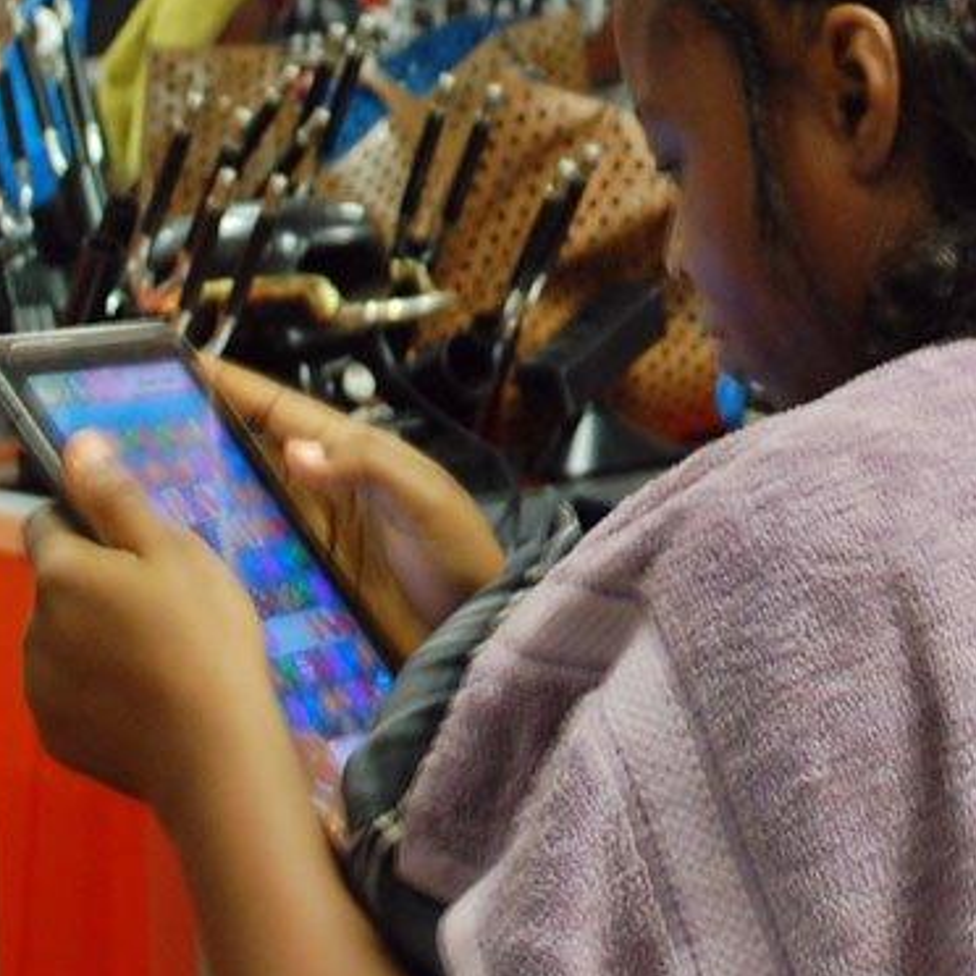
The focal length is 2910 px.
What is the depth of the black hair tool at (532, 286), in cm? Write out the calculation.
Opposite edges: (589, 142), (478, 428)
True size across the line of sight ≈ 27.7 cm
Size in pixels = √((589 - 478)² + (428 - 142)²) = 307 px
Distance from the camera = focal length · true size / size in pixels = 2910 · 27.7 / 307 = 262.6 cm
